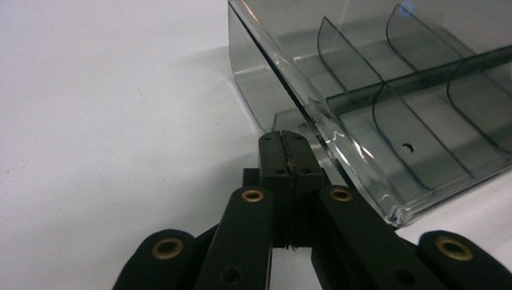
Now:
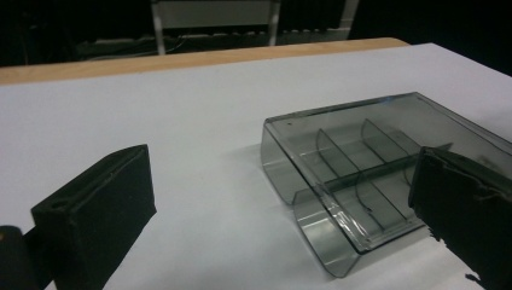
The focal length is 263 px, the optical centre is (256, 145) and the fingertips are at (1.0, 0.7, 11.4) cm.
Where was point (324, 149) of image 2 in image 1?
[328, 51]
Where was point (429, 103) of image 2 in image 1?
out of view
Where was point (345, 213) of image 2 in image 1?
[355, 146]
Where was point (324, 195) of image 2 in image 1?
[322, 119]
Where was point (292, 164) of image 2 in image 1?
[273, 70]
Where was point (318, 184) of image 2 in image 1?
[314, 101]
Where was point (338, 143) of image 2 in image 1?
[352, 42]
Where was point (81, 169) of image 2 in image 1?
out of view
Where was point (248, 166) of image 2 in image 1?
[212, 76]
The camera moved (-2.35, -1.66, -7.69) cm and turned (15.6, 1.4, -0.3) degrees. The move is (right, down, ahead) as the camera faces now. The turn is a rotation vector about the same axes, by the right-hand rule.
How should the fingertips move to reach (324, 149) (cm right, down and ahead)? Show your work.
In image 1: (328, 51)
Lens distortion: small
With the camera's turn undone = (328, 51) rotated by (-15.6, -1.4, 0.3) degrees = (318, 127)
Parallax in y = 127 - 149 = -22 px
Pixels from centre = 127 - 145 = -18 px
Depth = (focal length * move down - pixels from centre * move ahead) / parallax = (263 * (-1.66) - (-18) * (-7.69)) / (-22) = (-436.58 - 138.42) / (-22) = -575 / (-22) = 26.1 cm
Right of the camera = (x - centre x) * depth / focal length = (324 - 256) * 26.1 / 263 = 6.7 cm
Down from the camera = (y - centre y) * depth / focal length = (149 - 145) * 26.1 / 263 = 0.4 cm
From the fingertips = (right, down, depth) - fingertips = (6.7, 0.4, 26.1) - (1.0, 0.7, 11.4) = (5.7, -0.3, 14.7) cm
Between the fingers? no
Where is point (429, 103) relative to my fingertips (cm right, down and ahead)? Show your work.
In image 1: out of view, so can't triangulate
Depth ≈ 26.7 cm
Right of the camera ≈ 17.8 cm
Down from the camera ≈ -4.3 cm
From the fingertips = (right, down, depth) - fingertips = (17.8, -4.3, 26.7) - (1.0, 0.7, 11.4) = (16.8, -5.0, 15.3) cm
Between the fingers? no
